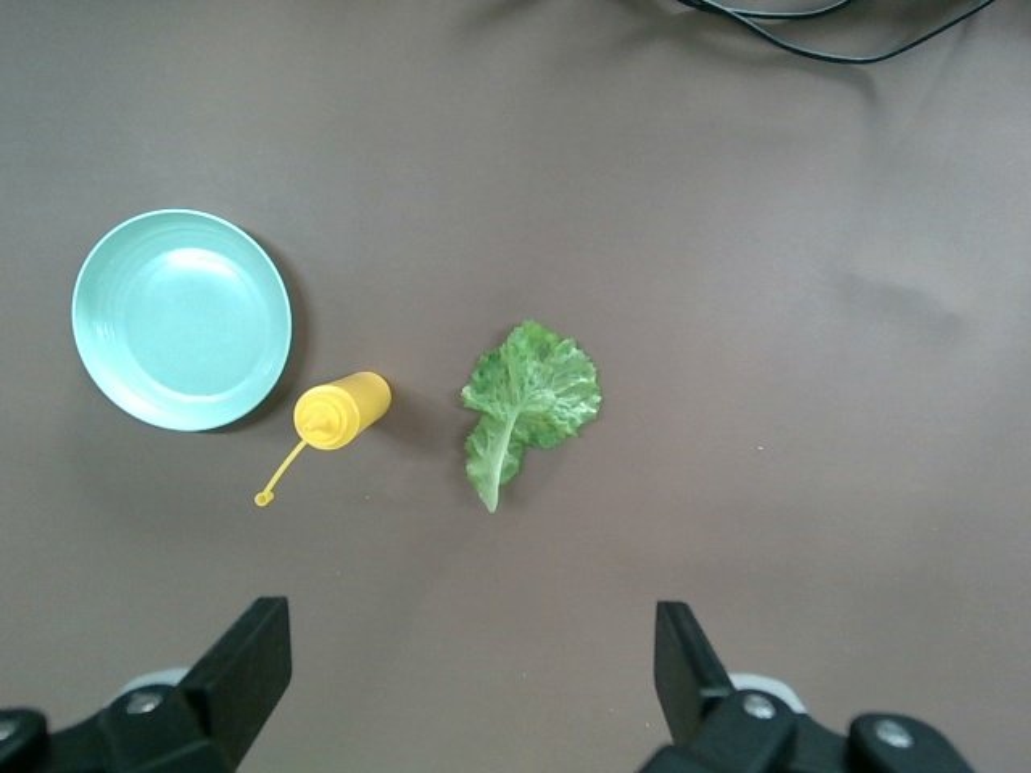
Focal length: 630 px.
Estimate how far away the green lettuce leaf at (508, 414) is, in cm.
58.5
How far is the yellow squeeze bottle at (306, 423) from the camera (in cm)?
45.7
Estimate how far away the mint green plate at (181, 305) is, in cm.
57.0
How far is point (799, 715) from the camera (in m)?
0.104
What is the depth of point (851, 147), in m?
0.566
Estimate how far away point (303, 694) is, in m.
0.626
